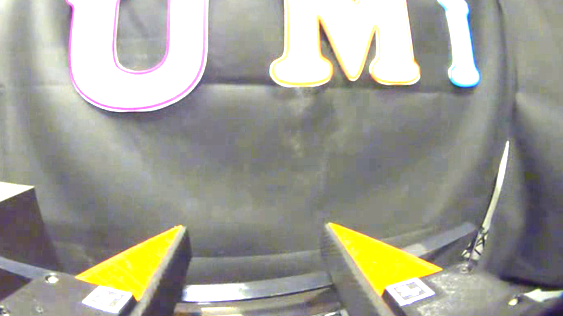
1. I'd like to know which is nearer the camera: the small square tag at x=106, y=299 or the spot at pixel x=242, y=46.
the small square tag at x=106, y=299
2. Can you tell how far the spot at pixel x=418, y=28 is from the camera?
45.5 cm
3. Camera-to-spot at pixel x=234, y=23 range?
37.4 cm
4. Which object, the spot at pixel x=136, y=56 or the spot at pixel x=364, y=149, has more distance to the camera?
the spot at pixel x=364, y=149
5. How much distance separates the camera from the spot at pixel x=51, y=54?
31.3 cm
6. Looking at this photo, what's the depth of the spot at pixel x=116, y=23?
32.9 cm
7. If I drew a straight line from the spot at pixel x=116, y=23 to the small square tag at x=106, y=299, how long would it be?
46.3 cm
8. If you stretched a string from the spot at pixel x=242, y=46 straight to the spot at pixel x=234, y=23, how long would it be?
4.9 cm
